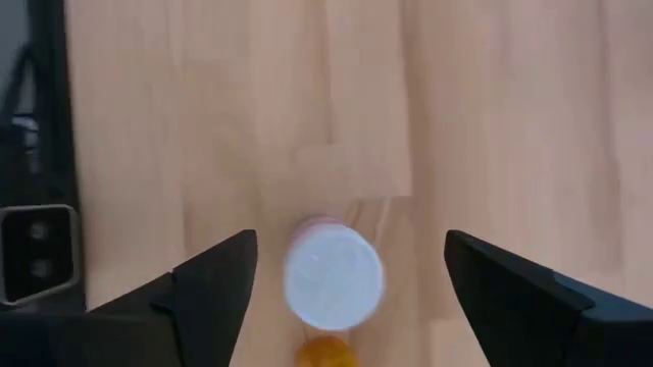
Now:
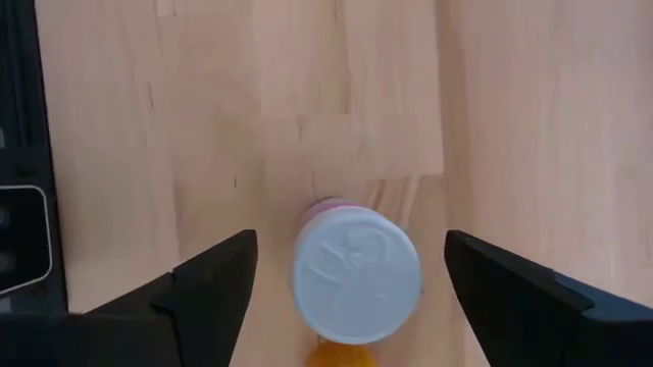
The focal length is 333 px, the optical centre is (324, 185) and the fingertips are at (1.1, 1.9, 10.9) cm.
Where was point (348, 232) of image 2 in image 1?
[329, 246]
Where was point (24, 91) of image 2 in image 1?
[57, 123]
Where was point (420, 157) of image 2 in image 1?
[391, 183]
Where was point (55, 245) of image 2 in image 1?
[78, 255]
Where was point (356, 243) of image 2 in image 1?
[335, 255]
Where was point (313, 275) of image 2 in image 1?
[303, 279]
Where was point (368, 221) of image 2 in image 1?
[343, 235]
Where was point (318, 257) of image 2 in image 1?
[306, 264]
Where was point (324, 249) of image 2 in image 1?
[311, 258]
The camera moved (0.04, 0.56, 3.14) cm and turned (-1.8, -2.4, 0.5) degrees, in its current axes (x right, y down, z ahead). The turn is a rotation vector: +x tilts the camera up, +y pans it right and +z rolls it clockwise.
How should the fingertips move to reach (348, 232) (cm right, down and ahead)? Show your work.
Match in image 1: (329, 246)
Lens distortion: small
Without the rotation = (329, 246) rotated by (1.8, 2.4, -0.5) degrees = (343, 235)
Parallax in x = 343 - 348 = -5 px, too small to triangulate
Estimated depth ≈ 9.2 cm
Right of the camera = (x - centre x) × depth / focal length = (348 - 324) × 9.2 / 333 = 0.7 cm
Down from the camera = (y - centre y) × depth / focal length = (232 - 185) × 9.2 / 333 = 1.3 cm
From the fingertips = (right, down, depth) - fingertips = (0.7, 1.3, 9.2) - (1.1, 1.9, 10.9) = (-0.4, -0.6, -1.7) cm
Between the fingers? maybe
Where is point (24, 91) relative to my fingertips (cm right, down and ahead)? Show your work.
Match in image 1: (57, 123)
Lens distortion: small
Without the rotation = (57, 123) rotated by (1.8, 2.4, -0.5) degrees = (77, 116)
Parallax in x = 77 - 24 = 53 px
Pixels from centre = 77 - 324 = -247 px
Depth = (focal length × move right - pixels from centre × move ahead) / parallax = (333 × 0.04 - (-247) × 3.14) / 53 = (13.32 - (-775.58)) / 53 = 788.9 / 53 = 14.9 cm
Right of the camera ≈ -13.6 cm
Down from the camera ≈ -4.3 cm
From the fingertips = (right, down, depth) - fingertips = (-13.6, -4.3, 14.9) - (1.1, 1.9, 10.9) = (-14.7, -6.2, 4.0) cm
Between the fingers? no
